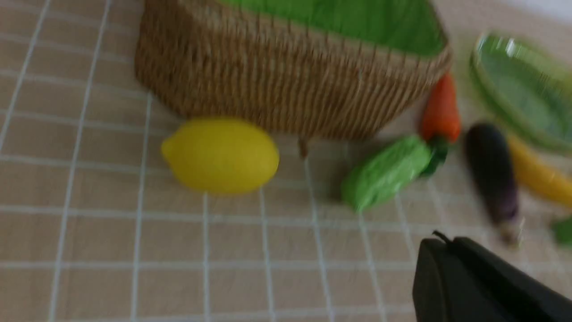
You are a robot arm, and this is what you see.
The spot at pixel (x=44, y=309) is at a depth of 256 millimetres.
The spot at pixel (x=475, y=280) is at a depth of 93 millimetres.
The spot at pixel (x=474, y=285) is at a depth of 91 millimetres.
